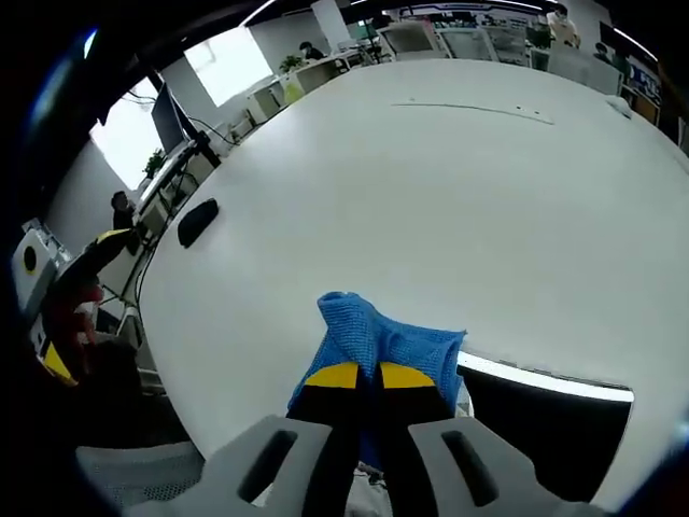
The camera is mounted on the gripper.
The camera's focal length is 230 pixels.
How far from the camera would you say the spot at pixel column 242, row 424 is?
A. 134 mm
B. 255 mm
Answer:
A
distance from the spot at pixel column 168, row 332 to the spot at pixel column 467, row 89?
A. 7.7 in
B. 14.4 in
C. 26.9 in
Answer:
C
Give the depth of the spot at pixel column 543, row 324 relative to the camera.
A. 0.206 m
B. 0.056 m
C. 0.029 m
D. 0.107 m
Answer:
D
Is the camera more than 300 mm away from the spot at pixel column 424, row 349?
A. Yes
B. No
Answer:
B
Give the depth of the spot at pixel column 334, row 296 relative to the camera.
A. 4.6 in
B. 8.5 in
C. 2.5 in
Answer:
A
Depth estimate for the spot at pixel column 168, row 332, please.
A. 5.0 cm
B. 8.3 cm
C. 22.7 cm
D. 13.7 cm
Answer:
C
